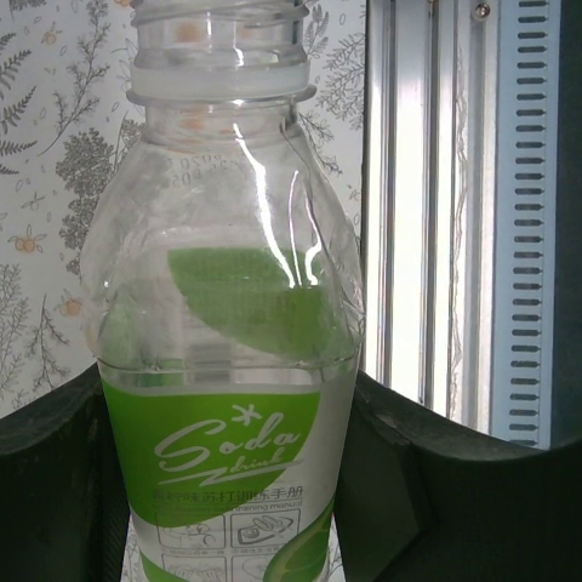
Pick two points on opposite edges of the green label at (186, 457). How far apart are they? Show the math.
Physical size ≈ 3.7 cm
Opposite edges: (119, 455), (300, 461)
Size in the image = sqrt((300 - 119)^2 + (461 - 455)^2) = 181 px
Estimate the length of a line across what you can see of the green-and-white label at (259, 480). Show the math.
Physical size ≈ 4.5 cm
Opposite edges: (126, 487), (335, 477)
Size in the image = sqrt((335 - 126)^2 + (487 - 477)^2) = 209 px
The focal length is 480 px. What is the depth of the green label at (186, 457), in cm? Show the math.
Distance = focal length * physical size / size in the image = 480 * 3.7 / 181 = 9.8 cm
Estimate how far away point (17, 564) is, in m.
0.06
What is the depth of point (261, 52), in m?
0.07
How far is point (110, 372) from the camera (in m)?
0.09
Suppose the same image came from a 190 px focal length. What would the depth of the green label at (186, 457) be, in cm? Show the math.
Distance = focal length * physical size / size in the image = 190 * 3.7 / 181 = 3.9 cm
